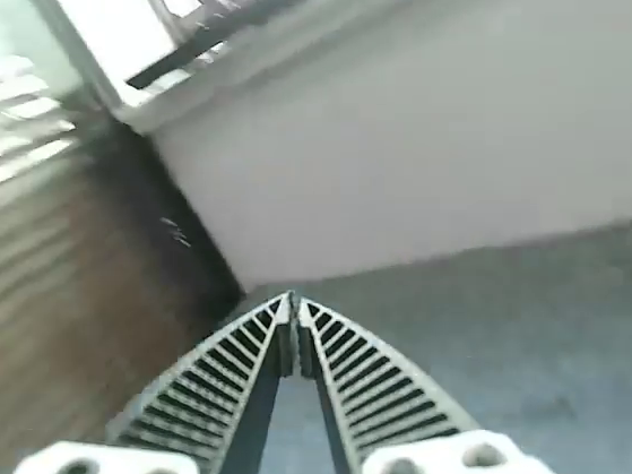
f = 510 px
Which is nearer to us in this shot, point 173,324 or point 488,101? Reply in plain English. Going with point 488,101.
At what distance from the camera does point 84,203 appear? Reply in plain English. Estimated at 560 mm.
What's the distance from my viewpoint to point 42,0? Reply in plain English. Its depth is about 542 mm.
